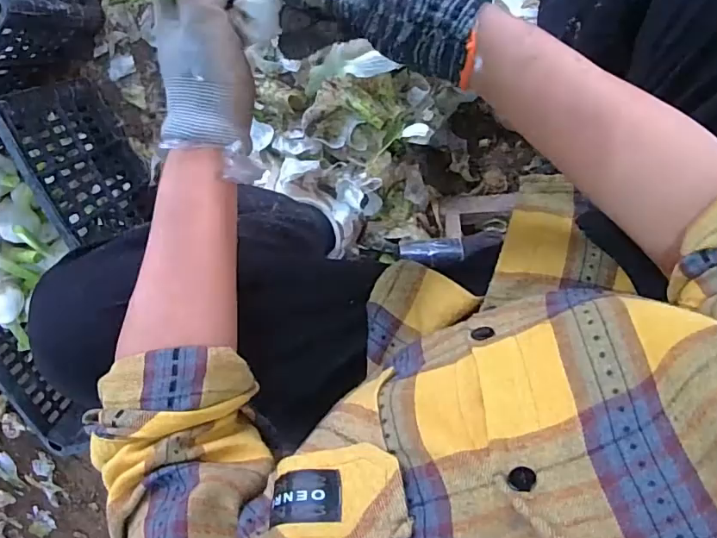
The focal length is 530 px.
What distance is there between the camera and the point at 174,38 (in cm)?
26.2

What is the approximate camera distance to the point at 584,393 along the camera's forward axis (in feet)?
0.72

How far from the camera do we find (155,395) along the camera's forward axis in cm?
28.0

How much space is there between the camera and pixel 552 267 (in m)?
0.34

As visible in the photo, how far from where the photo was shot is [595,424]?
209 mm

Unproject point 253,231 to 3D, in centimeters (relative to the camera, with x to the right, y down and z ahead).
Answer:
(-10.5, -3.7, 52.4)

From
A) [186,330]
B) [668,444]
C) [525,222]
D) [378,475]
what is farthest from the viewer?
[525,222]

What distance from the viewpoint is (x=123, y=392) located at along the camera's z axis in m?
0.28

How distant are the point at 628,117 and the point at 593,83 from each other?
0.03 metres

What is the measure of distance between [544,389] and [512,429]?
25mm

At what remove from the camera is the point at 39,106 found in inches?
21.78

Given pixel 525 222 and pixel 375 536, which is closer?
pixel 375 536

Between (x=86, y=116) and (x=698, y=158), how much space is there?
0.70 metres

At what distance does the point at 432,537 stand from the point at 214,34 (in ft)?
0.90

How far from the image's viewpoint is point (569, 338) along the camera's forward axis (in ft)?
0.79

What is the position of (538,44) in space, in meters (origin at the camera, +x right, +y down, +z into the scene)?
(0.096, -0.112, 0.246)

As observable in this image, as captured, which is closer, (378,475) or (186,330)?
(378,475)

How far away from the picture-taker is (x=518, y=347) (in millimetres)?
261

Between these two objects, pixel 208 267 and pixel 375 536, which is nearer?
pixel 375 536

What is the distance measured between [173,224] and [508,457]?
0.21m

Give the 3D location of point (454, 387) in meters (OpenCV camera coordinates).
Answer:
(0.049, 0.062, 0.267)

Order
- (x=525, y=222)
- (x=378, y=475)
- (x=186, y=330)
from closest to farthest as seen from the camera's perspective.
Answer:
(x=378, y=475), (x=186, y=330), (x=525, y=222)

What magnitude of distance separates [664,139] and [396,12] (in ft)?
0.52
